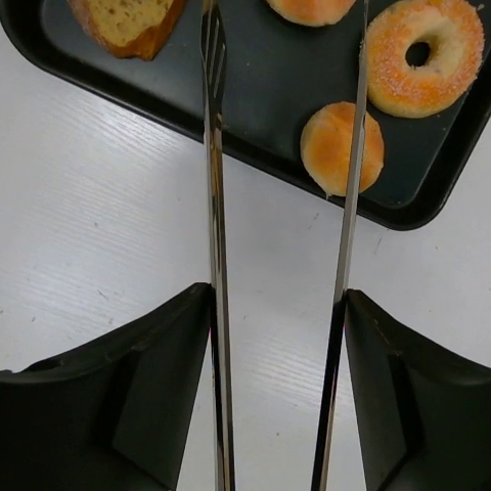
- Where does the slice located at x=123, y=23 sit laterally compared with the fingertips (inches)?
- 4.0 inches left
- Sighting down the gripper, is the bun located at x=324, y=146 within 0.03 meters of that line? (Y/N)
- N
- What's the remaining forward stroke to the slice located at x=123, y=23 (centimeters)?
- 18.8 centimeters
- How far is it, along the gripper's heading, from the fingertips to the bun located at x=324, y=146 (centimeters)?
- 15.3 centimeters
